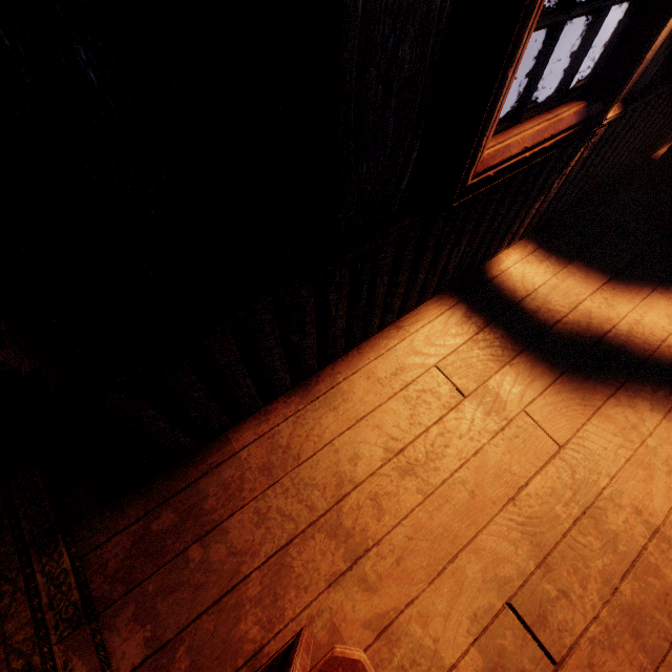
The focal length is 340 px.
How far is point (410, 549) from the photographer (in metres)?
1.52

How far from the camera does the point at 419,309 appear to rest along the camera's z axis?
2.24 m

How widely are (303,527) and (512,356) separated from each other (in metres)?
1.53

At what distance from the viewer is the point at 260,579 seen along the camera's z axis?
1.45 m

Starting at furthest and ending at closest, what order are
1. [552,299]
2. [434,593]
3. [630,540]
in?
1. [552,299]
2. [630,540]
3. [434,593]

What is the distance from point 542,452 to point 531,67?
1.76 meters

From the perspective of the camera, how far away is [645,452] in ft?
5.81

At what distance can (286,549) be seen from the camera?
151 cm

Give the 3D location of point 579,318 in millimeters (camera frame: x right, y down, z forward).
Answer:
(1608, -115, 2223)

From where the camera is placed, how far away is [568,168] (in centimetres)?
214

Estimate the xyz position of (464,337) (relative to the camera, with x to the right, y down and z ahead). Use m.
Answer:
(0.81, 0.01, 2.13)

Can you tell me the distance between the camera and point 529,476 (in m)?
1.70

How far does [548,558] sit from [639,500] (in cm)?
58

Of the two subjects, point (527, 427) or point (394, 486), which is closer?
point (394, 486)

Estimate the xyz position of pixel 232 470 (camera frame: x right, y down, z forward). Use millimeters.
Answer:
(-518, 676, 1684)

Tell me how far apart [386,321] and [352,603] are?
1411mm

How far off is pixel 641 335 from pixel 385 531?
2048 millimetres

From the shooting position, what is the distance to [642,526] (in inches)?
62.5

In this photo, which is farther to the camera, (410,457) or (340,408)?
(340,408)

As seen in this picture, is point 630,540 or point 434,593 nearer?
point 434,593

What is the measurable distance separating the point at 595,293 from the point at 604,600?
181cm

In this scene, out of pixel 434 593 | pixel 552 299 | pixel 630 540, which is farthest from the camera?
pixel 552 299

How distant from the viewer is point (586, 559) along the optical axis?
1515mm
